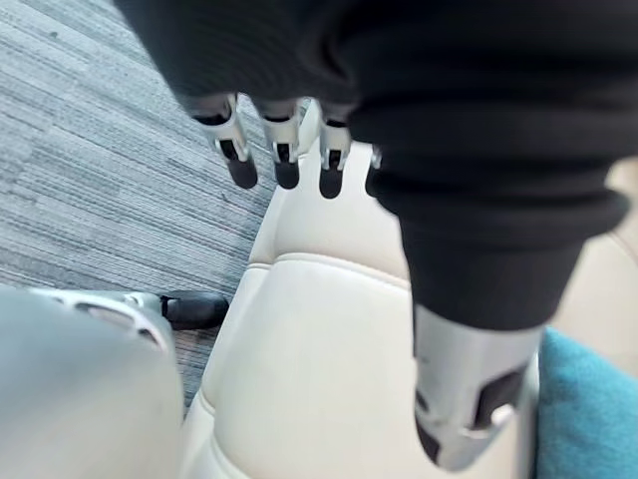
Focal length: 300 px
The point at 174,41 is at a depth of 0.056 m.
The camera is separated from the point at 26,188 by 0.462 m.
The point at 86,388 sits 0.157 m from the camera.
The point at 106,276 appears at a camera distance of 0.488 m.
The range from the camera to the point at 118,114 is 0.522 m.
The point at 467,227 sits 0.044 m from the camera.
